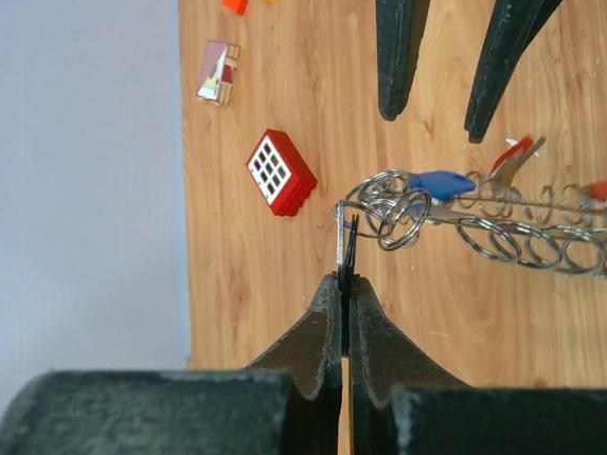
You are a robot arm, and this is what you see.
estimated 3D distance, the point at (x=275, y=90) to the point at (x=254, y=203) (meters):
0.161
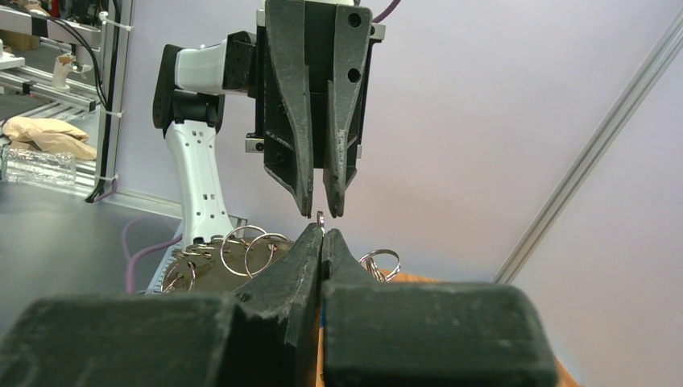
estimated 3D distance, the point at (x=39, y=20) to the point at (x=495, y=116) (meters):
0.839
